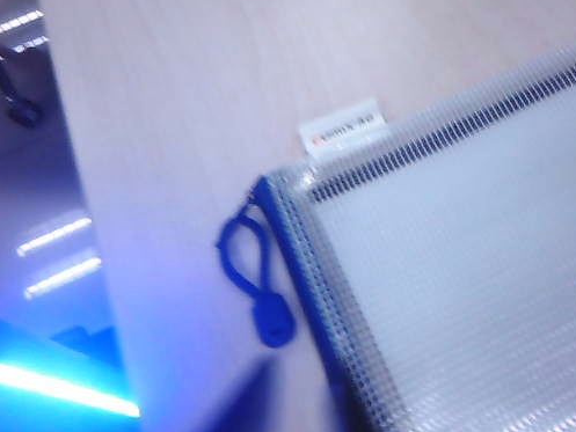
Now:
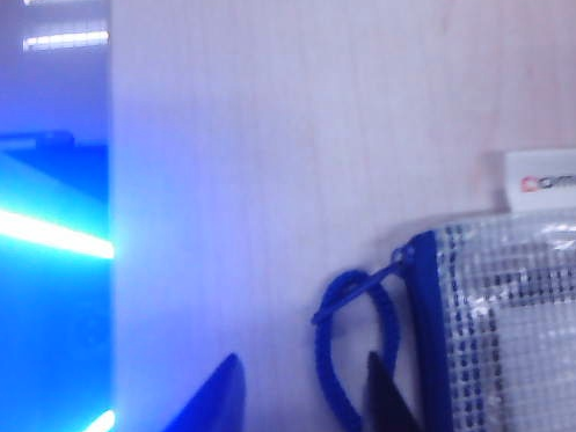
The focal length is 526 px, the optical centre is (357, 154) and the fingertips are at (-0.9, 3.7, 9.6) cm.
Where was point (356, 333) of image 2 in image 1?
[244, 250]
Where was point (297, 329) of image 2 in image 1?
[211, 258]
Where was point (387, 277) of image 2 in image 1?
[248, 208]
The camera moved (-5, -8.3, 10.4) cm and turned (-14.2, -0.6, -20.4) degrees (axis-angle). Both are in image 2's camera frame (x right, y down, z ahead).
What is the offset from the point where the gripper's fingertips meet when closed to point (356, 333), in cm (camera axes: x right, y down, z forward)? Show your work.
In image 1: (244, 250)
Lens distortion: small
Corrected for the turn = (244, 250) rotated by (14.2, 0.6, 20.4) degrees = (247, 77)
Disparity in y = 77 − 333 = -256 px
Pixels from centre = 77 − 154 = -77 px
Depth = (focal length × move down − pixels from centre × move ahead) / disparity = (526 × (-8.3) − (-77) × 10.4) / (-256) = (-4365.8 − (-800.8)) / (-256) = -3565 / (-256) = 13.9 cm
Right of the camera = (x − centre x) × depth / focal length = (356 − 357) × 13.9 / 526 = 0.0 cm
Down from the camera = (y − centre y) × depth / focal length = (333 − 154) × 13.9 / 526 = 4.7 cm
Offset = (right, down, depth) − fingertips = (0.0, 4.7, 13.9) − (-0.9, 3.7, 9.6) = (0.9, 1.0, 4.3) cm
Would closing now pinch that exact spot? no
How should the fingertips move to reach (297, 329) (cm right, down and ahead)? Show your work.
In image 1: (211, 258)
Lens distortion: small
Corrected for the turn = (211, 258) rotated by (14.2, 0.6, 20.4) degrees = (214, 73)
Disparity in y = 73 − 329 = -256 px
Pixels from centre = 73 − 154 = -81 px
Depth = (focal length × move down − pixels from centre × move ahead) / disparity = (526 × (-8.3) − (-81) × 10.4) / (-256) = (-4365.8 − (-842.4)) / (-256) = -3523.4 / (-256) = 13.8 cm
Right of the camera = (x − centre x) × depth / focal length = (297 − 357) × 13.8 / 526 = -1.6 cm
Down from the camera = (y − centre y) × depth / focal length = (329 − 154) × 13.8 / 526 = 4.6 cm
Offset = (right, down, depth) − fingertips = (-1.6, 4.6, 13.8) − (-0.9, 3.7, 9.6) = (-0.7, 0.9, 4.2) cm
Would closing now pinch that exact spot? no
